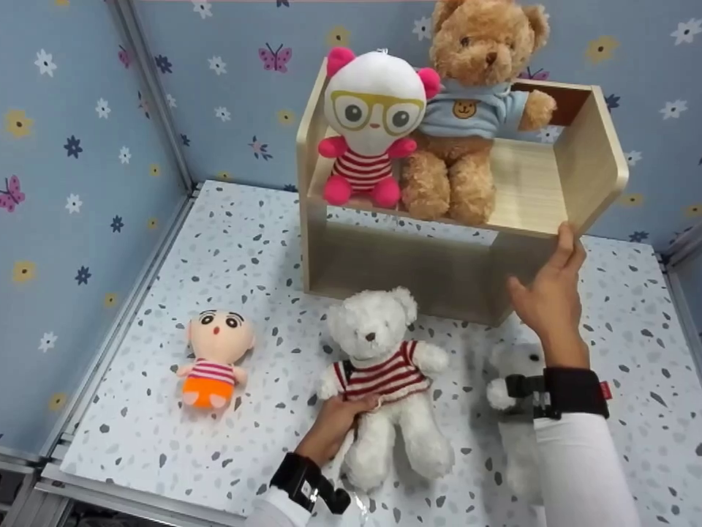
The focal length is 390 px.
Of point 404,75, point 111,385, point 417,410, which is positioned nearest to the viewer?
point 404,75

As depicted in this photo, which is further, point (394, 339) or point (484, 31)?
point (394, 339)

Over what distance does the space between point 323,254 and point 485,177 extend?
16.66 inches

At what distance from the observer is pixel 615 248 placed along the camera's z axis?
0.96 m

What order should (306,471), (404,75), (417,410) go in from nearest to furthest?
(404,75)
(306,471)
(417,410)

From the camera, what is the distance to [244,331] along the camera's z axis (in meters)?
0.69

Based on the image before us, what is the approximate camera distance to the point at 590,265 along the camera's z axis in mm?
923

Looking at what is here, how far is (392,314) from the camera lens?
0.64 metres

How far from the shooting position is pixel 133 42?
70.1cm

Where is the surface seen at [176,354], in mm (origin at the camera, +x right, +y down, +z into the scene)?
(-340, 178, 722)

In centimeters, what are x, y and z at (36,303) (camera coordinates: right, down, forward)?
(-52.2, 6.6, 59.5)

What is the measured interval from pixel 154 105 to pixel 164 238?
0.31 metres

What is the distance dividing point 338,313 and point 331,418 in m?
0.17

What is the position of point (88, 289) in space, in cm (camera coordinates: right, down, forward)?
(-51.4, 5.1, 71.3)

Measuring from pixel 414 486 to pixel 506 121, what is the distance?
576 mm

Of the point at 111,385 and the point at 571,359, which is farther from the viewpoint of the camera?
the point at 111,385

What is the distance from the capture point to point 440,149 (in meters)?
0.57

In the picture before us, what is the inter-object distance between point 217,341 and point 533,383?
48.7 centimetres

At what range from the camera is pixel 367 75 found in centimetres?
46.0

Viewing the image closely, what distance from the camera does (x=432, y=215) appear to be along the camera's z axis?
0.54 metres

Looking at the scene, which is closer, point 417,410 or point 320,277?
point 417,410

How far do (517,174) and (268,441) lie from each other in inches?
23.70

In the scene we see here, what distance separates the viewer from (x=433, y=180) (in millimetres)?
530
